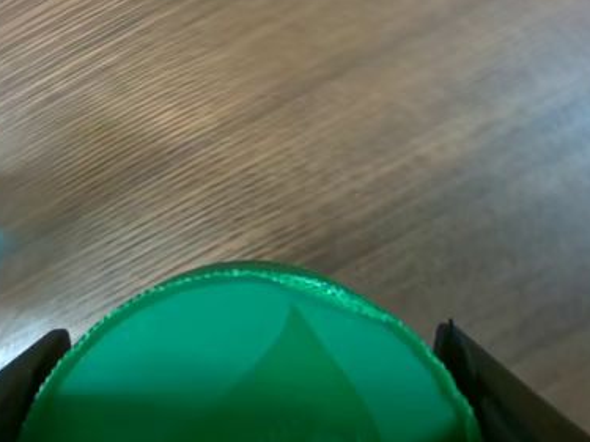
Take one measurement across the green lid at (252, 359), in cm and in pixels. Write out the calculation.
Physical size ≈ 5.2 cm
Endpoints: (63, 359), (436, 359)
Size in pixels = 436 − 63 = 373 px
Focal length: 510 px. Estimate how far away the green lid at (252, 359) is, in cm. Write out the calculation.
Distance = focal length × physical size / size in pixels = 510 × 5.2 / 373 = 7.1 cm
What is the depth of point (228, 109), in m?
0.211
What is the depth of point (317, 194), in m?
0.207
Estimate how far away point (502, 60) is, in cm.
21.3
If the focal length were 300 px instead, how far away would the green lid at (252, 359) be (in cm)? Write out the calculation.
Distance = focal length × physical size / size in pixels = 300 × 5.2 / 373 = 4.2 cm
